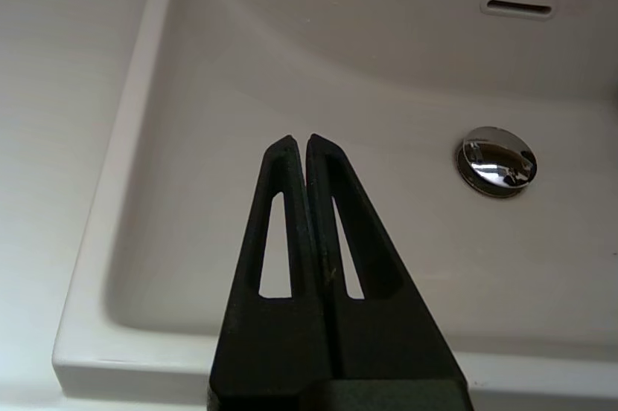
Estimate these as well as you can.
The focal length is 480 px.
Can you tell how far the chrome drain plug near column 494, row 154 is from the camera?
The camera is 431 mm from the chrome drain plug near column 494, row 154.
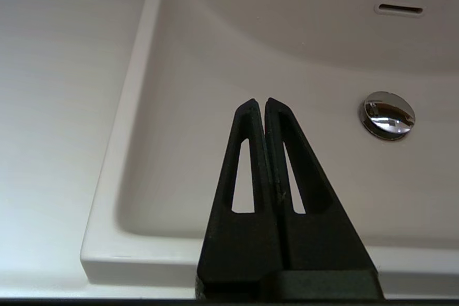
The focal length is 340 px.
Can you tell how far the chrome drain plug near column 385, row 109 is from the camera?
The camera is 440 mm from the chrome drain plug near column 385, row 109.
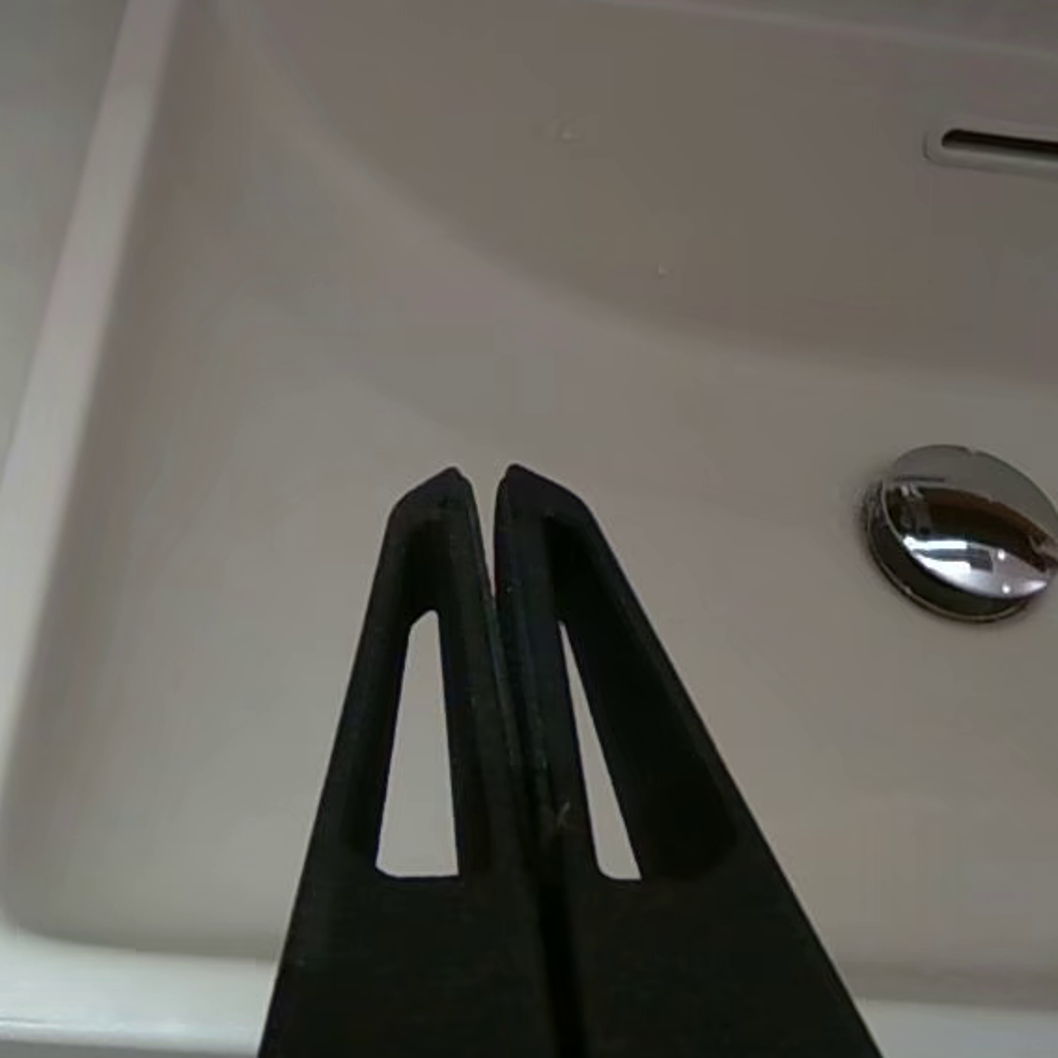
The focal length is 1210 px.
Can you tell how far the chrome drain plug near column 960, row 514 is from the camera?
The camera is 436 mm from the chrome drain plug near column 960, row 514.
